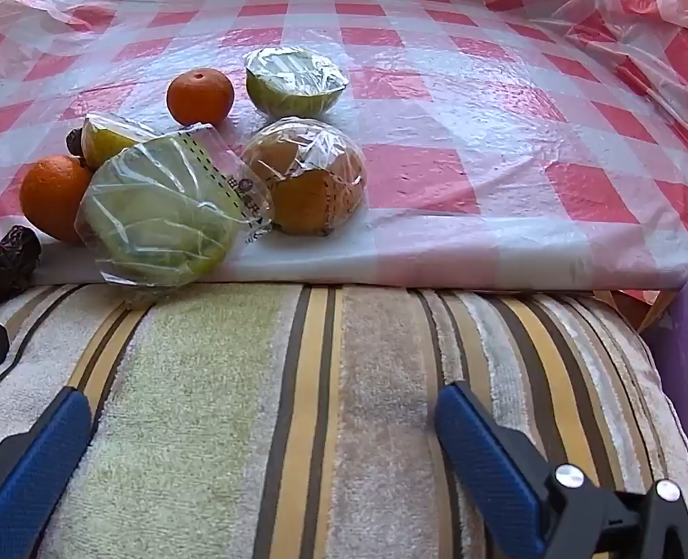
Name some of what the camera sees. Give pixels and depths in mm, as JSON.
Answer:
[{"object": "wrapped green fruit", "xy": [157, 219], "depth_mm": 140}, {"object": "wrapped orange fruit", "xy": [306, 175], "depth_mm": 168}]

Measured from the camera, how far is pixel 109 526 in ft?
0.235

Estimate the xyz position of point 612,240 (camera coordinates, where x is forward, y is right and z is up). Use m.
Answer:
(0.194, 0.149, 0.020)

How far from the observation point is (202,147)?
0.509 feet

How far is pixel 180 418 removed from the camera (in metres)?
0.099

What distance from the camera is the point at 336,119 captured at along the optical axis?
0.244m

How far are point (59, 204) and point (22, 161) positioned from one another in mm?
129

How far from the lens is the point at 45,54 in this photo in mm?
333

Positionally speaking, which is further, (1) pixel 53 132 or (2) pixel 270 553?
(1) pixel 53 132

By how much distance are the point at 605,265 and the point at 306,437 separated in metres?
0.174

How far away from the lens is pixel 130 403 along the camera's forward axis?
0.329ft

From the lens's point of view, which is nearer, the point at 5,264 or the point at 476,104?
the point at 5,264

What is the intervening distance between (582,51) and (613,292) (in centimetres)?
40.9

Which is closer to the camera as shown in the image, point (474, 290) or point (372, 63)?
point (474, 290)

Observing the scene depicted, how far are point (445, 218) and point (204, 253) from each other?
4.39 inches

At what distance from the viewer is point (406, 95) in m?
0.270

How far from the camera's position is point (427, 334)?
0.453 ft

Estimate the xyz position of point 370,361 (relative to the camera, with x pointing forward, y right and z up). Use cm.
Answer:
(12.1, 0.8, -2.4)
